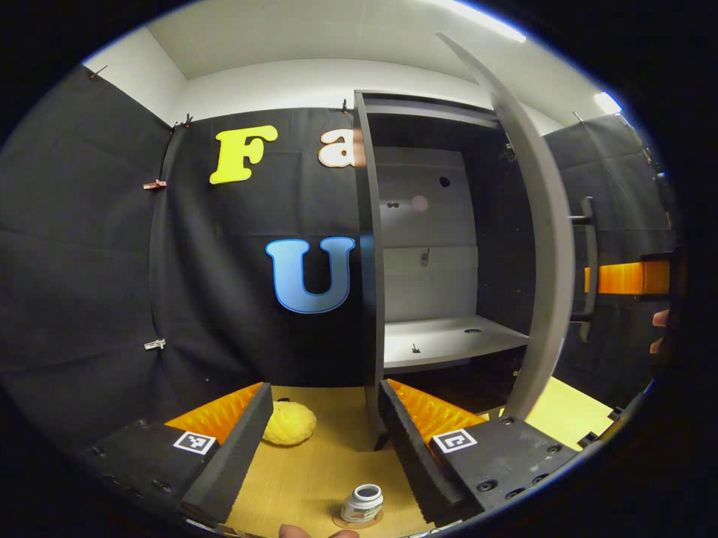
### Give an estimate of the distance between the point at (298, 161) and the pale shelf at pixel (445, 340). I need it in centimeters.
That's roughly 86.9 cm.

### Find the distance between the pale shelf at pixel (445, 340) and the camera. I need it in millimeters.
Approximately 513 mm.

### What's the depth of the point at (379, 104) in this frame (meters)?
0.407 m, roughly.

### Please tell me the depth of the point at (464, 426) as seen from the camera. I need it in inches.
3.3 in or so.

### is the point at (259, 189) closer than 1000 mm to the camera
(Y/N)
Y.

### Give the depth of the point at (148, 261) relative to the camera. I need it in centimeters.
The camera is 64.9 cm from the point at (148, 261).

